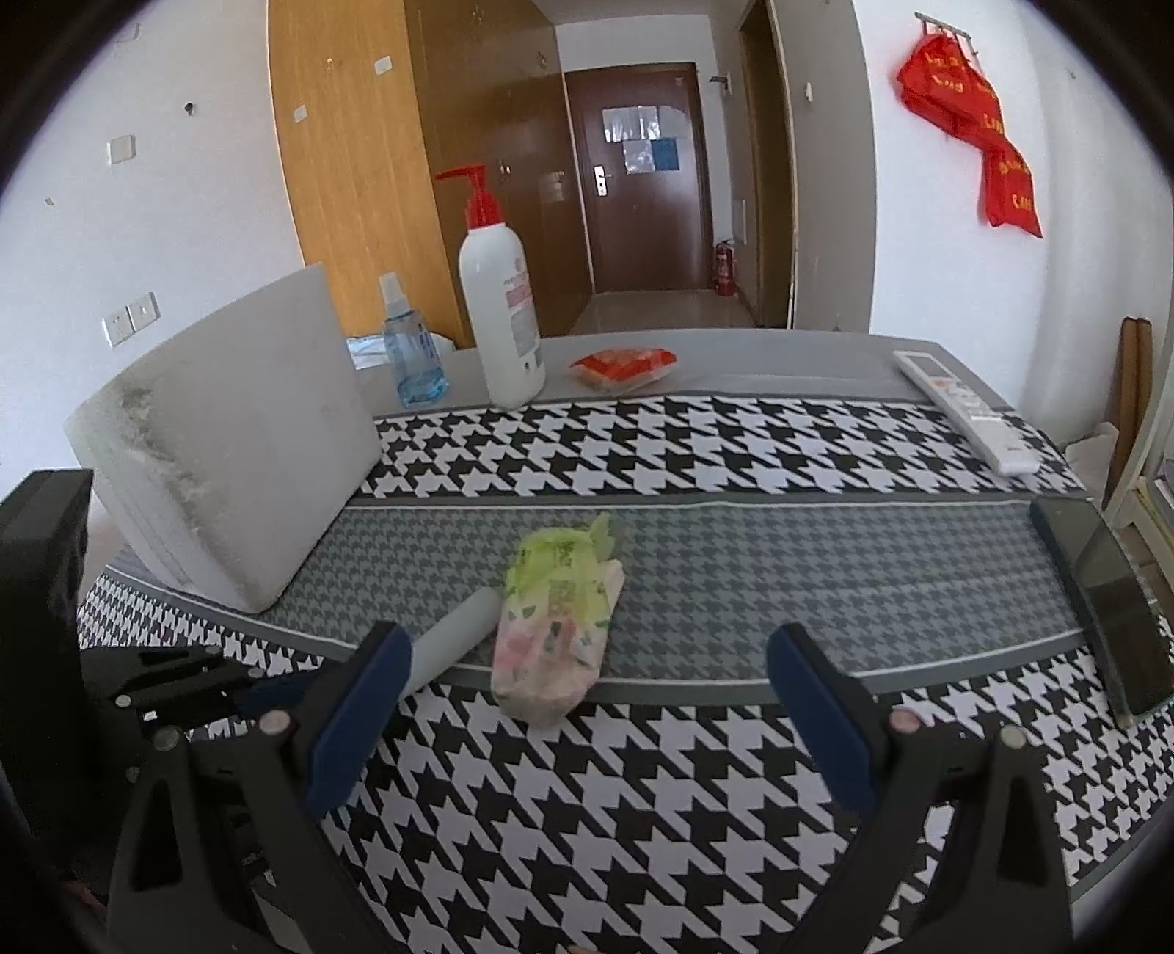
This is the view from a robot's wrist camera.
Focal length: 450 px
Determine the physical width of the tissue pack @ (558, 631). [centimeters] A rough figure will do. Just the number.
4

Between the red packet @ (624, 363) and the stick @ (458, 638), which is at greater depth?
red packet

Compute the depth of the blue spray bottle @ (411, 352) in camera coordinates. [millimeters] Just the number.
368

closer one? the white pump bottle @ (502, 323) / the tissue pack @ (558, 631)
tissue pack

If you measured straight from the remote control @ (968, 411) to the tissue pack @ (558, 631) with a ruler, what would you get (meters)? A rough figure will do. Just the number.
0.33

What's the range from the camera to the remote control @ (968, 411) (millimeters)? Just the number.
244

